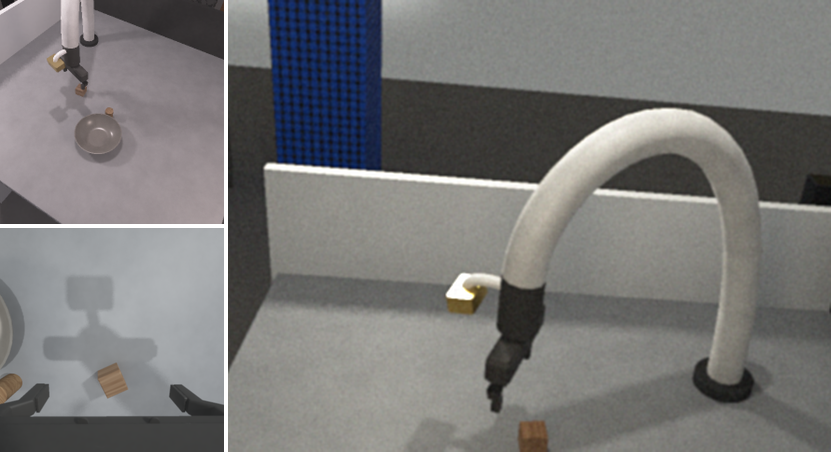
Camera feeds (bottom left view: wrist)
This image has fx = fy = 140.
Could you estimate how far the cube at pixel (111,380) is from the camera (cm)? 19.4 centimeters
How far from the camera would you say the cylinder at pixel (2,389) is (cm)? 17.7 centimeters
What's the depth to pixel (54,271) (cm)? 19.4 centimeters
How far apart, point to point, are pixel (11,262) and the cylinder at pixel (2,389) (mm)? 177 millimeters
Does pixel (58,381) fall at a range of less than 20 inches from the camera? yes
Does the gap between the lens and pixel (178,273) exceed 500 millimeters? no
